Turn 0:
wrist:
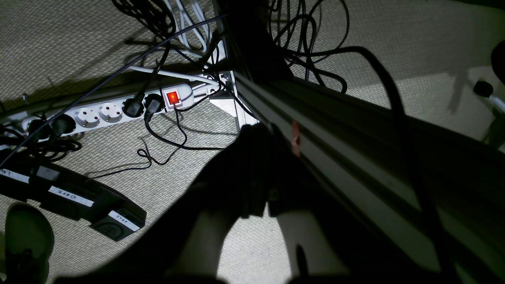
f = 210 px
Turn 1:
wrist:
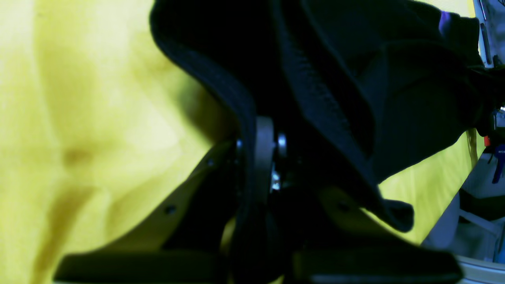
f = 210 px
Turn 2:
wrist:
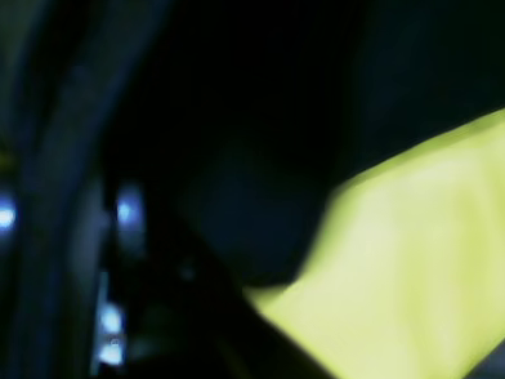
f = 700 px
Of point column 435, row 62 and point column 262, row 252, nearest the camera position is point column 262, row 252.
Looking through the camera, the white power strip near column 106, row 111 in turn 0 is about 43 centimetres away.
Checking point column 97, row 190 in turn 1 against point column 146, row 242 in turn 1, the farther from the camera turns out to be point column 97, row 190 in turn 1.
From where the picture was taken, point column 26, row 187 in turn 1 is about 7 centimetres away.
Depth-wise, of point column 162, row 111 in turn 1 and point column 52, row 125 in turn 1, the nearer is point column 52, row 125 in turn 1.
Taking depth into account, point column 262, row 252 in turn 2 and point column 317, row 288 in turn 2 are 5 centimetres apart.
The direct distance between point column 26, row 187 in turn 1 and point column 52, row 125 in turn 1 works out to 2 centimetres.
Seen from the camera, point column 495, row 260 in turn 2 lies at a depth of 36 centimetres.
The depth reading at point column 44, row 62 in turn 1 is 8 centimetres.
